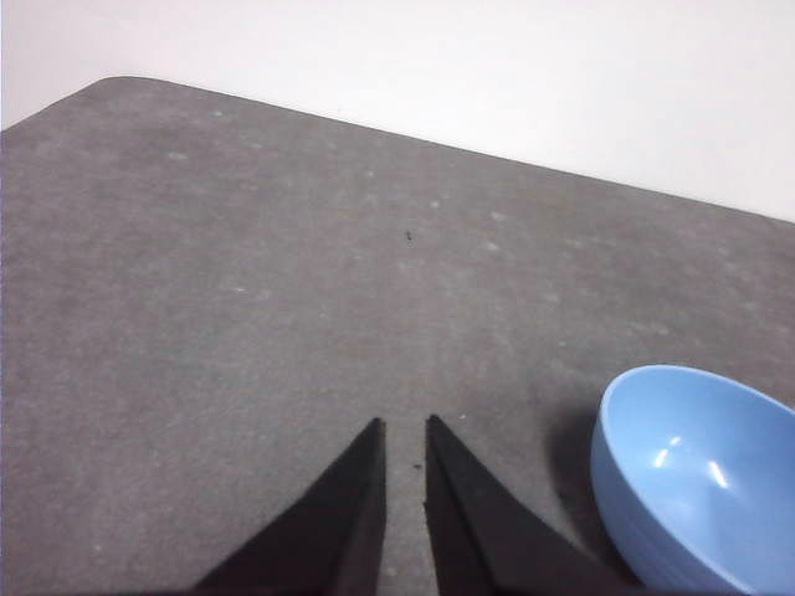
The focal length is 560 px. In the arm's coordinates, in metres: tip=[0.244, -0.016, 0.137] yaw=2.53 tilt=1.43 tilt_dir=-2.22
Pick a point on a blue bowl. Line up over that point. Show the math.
Blue bowl: at (702, 477)
Spot straight below the gripper: below the image
Gap right in the image ≈ 0.178 m
Gap up in the image ≈ 0.120 m
Image right, in the arm's axes = (cos(yaw), sin(yaw)) = (cos(2.53), sin(2.53)) = (-0.819, 0.574)
Image up, in the arm's axes = (-sin(yaw), cos(yaw)) = (-0.574, -0.819)
Move = gap right * image right + gap up * image up = 0.178 * (-0.819, 0.574) + 0.120 * (-0.574, -0.819) = (-0.215, 0.004) m
Goal = tip + move = (0.244, -0.016) + (-0.215, 0.004) = (0.029, -0.012) m
Distance to move = sqrt((-0.215)^2 + 0.004^2) = 0.215 m
Lined up to begin with (within 0.02 m)? 0.215 >= 0.02, so no
